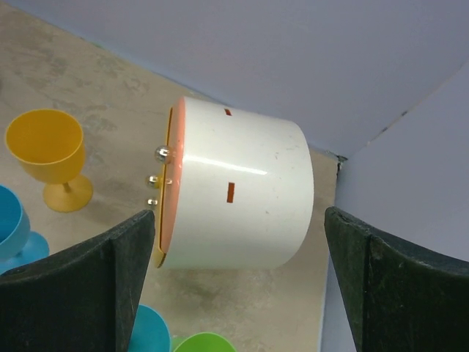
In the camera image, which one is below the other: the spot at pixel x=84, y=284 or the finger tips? the spot at pixel x=84, y=284
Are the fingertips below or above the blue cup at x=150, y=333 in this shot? above
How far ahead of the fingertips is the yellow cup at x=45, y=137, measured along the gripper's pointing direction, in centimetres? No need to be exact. 21
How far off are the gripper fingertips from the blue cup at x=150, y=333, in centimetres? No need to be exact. 27
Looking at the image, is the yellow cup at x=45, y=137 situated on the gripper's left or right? left
